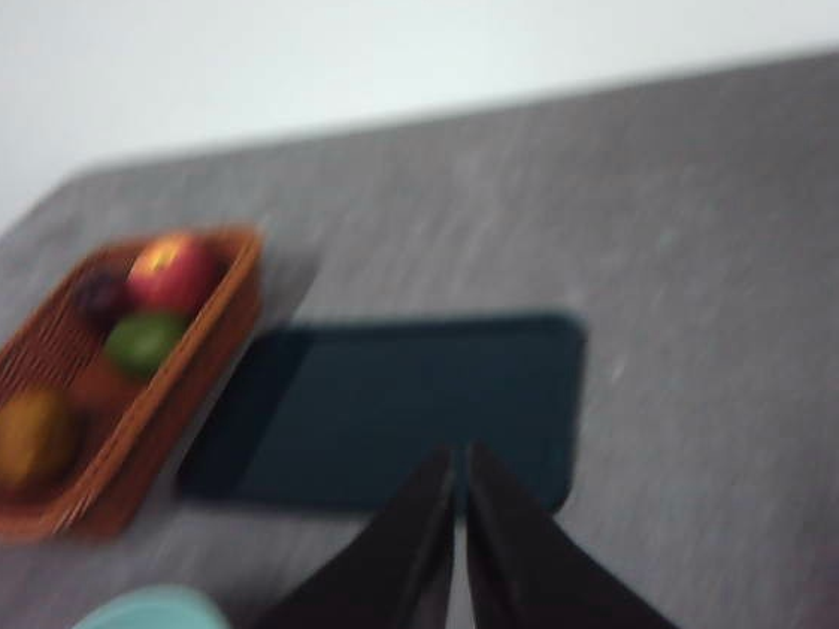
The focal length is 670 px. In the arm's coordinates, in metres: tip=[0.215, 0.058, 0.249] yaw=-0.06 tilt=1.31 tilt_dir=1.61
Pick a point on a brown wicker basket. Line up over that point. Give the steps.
Brown wicker basket: pixel (138, 419)
Going straight down, the gripper lands: below the picture
Gap right in the picture ~ -0.263 m
Gap up in the picture ~ 0.216 m
Picture right, in the arm's axes = (cos(yaw), sin(yaw)) = (cos(-0.06), sin(-0.06)) = (0.998, -0.060)
Picture up, in the arm's axes = (-sin(yaw), cos(yaw)) = (0.060, 0.998)
Move = gap right * picture right + gap up * picture up = -0.263 * (0.998, -0.060) + 0.216 * (0.060, 0.998) = (-0.250, 0.231) m
Goal = tip + move = (0.215, 0.058) + (-0.250, 0.231) = (-0.035, 0.289) m
Distance to move = sqrt((-0.250)**2 + 0.231**2) = 0.340 m
Lined up before moving (within 0.02 m)? 0.340 >= 0.02, so no
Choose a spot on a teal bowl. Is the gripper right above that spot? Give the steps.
Teal bowl: pixel (161, 616)
Going straight down, the gripper lands: below the picture
Gap right in the picture ~ -0.214 m
Gap up in the picture ~ 0.093 m
Picture right, in the arm's axes = (cos(yaw), sin(yaw)) = (cos(-0.06), sin(-0.06)) = (0.998, -0.060)
Picture up, in the arm's axes = (-sin(yaw), cos(yaw)) = (0.060, 0.998)
Move = gap right * picture right + gap up * picture up = -0.214 * (0.998, -0.060) + 0.093 * (0.060, 0.998) = (-0.208, 0.106) m
Goal = tip + move = (0.215, 0.058) + (-0.208, 0.106) = (0.007, 0.164) m
Distance to move = sqrt((-0.208)**2 + 0.106**2) = 0.233 m
Lined up (within 0.02 m)? 0.233 >= 0.02, so no
